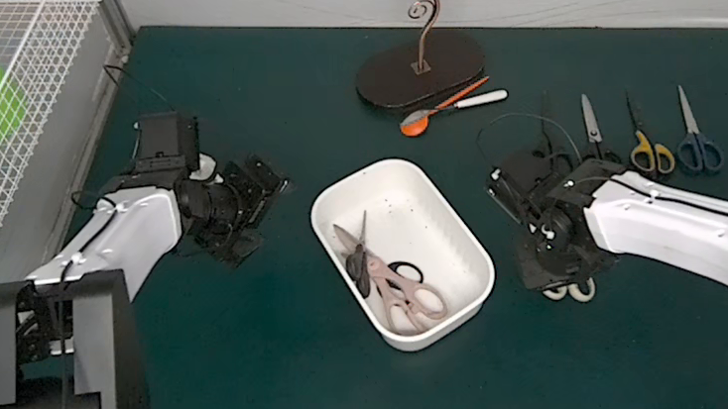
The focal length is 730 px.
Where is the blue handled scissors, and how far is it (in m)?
(696, 152), 1.074 m
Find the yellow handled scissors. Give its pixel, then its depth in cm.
(648, 157), 107.6 cm
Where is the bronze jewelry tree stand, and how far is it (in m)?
(430, 70), 1.165 m
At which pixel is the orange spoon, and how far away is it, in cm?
(414, 124), 111.2 cm
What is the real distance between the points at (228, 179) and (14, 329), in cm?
39.2
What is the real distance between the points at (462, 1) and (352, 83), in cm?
23.7
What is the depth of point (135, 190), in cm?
65.8
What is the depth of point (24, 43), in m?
0.679
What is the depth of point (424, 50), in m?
1.140
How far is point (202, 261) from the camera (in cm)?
86.3
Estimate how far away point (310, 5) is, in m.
1.232
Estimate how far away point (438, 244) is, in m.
0.984
